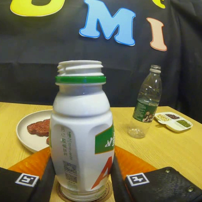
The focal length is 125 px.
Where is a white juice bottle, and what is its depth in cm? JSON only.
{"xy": [81, 126], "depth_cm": 8.0}
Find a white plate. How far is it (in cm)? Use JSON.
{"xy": [26, 133], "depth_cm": 26.0}
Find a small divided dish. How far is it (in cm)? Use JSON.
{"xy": [173, 121], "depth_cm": 40.5}
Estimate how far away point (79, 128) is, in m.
0.080
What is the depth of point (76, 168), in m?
0.085
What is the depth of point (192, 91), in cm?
73.2
